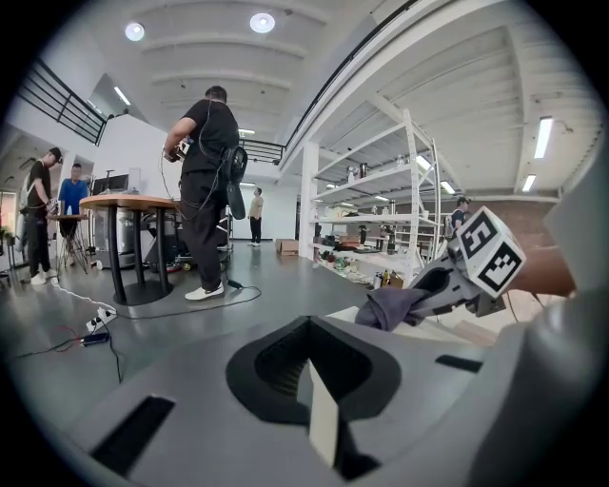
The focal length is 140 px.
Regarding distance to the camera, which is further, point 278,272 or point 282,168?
point 282,168

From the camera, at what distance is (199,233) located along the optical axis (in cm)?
83.6

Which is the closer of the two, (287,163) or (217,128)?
(217,128)

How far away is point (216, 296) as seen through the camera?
1.04 meters

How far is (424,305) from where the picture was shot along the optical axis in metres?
0.18

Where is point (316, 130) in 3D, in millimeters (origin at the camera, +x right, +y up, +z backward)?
(192, 2028, -2137)

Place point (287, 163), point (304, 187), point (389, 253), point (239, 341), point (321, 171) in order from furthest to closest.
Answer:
point (287, 163) → point (304, 187) → point (321, 171) → point (389, 253) → point (239, 341)

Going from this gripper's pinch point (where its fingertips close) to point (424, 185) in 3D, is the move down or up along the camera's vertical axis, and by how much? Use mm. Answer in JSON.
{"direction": "up", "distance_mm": 712}

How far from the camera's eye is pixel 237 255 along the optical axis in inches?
103.30

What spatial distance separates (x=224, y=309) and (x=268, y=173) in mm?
4717

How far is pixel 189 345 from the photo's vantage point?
0.50m

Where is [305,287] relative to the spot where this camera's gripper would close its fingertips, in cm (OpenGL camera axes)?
(-0.4, -36.8, -127.7)

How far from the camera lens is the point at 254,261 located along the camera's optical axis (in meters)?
2.31

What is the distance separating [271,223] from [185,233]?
493.4 cm

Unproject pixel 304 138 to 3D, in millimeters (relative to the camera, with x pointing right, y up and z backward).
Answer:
(-32, 2270, -2628)

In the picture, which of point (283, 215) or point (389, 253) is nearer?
point (389, 253)

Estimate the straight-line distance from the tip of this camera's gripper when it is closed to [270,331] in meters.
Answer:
0.79

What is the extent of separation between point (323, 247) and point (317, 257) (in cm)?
65.7

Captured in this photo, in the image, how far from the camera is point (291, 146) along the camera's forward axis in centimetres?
314.7

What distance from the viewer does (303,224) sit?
273.3cm

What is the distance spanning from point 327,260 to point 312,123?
264.6 centimetres

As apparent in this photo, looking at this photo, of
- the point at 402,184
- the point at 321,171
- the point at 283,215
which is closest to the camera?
the point at 402,184

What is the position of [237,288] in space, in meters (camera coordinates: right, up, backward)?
(-0.629, -0.402, -1.224)

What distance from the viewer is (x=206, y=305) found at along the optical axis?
88.1 centimetres

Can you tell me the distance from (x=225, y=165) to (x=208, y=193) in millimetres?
224

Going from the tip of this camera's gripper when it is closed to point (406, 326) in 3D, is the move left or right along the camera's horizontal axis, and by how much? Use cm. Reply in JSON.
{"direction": "right", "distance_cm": 16.4}

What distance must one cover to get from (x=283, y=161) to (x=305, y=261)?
3288 mm
